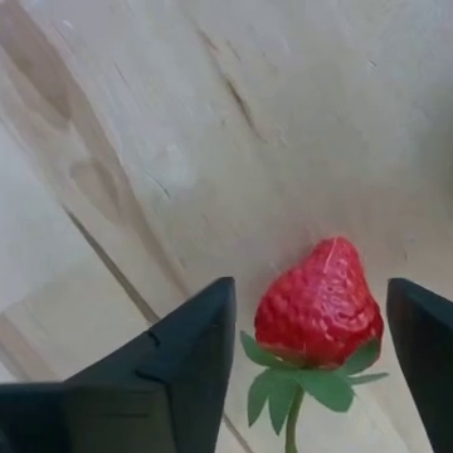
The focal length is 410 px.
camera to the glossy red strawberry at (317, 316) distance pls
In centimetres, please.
9.1 centimetres.
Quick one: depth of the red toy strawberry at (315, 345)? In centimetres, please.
9.0 centimetres.
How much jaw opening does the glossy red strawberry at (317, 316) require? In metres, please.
0.029 metres.
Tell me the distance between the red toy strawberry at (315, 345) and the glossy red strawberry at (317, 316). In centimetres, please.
0.6 centimetres.
